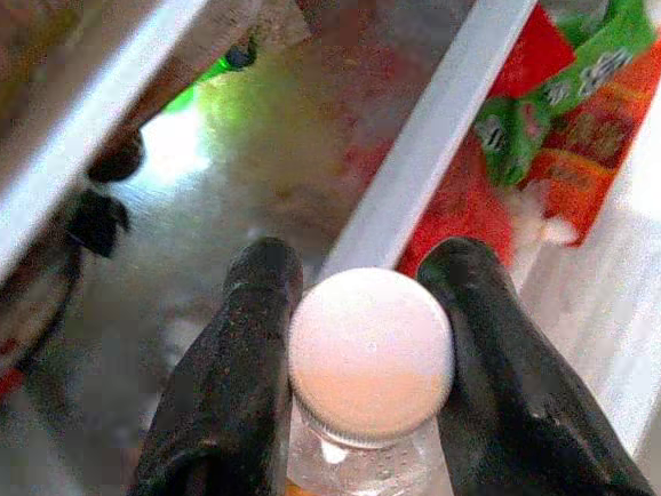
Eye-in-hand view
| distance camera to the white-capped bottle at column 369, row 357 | 7.4 centimetres |
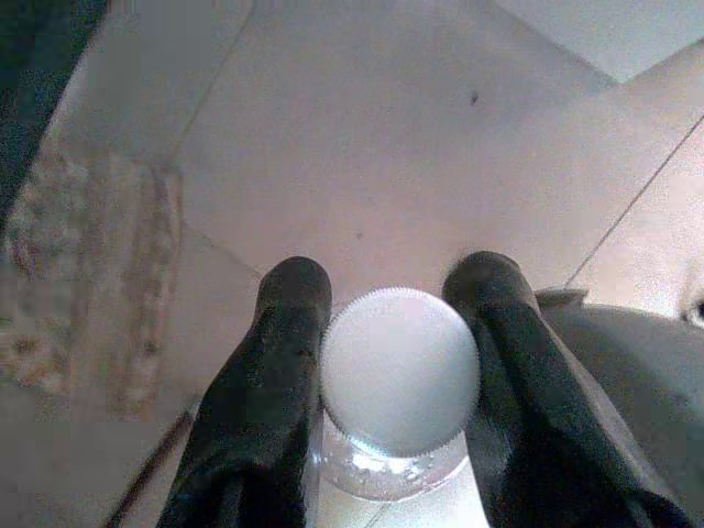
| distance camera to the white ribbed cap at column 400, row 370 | 7.4 centimetres |
